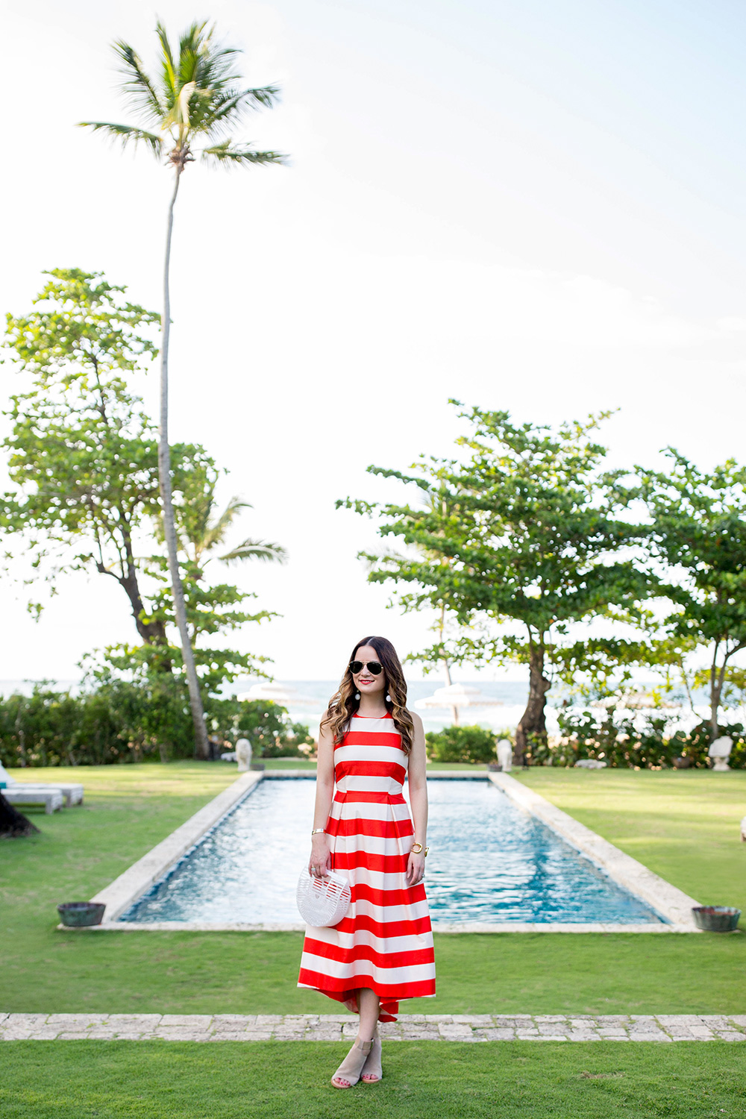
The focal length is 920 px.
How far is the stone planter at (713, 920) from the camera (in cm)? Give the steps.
Opposite edges: (692, 912), (740, 915)
Real span ≈ 31.0 cm
Span in pixels = √((740 − 692)² + (915 − 912)²) = 48 px
Depth = focal length × real span ÷ span in pixels = 920 × 31.0 ÷ 48 = 594.2 cm
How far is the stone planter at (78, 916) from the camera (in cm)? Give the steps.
Opposite edges: (57, 910), (104, 910)
Real span ≈ 30.6 cm
Span in pixels = 104 − 57 = 47 px
Depth = focal length × real span ÷ span in pixels = 920 × 30.6 ÷ 47 = 599.0 cm
